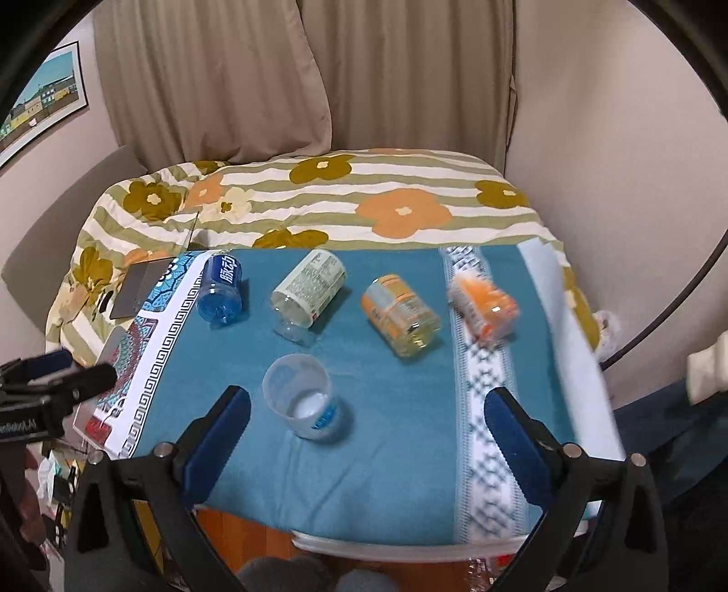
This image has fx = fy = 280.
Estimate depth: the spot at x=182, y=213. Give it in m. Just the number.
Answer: 0.988
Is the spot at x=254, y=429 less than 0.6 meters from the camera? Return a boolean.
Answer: True
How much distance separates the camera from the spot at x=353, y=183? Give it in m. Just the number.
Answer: 0.945
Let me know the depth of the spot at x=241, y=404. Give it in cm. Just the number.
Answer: 10.2
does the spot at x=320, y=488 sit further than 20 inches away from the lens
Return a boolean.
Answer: False
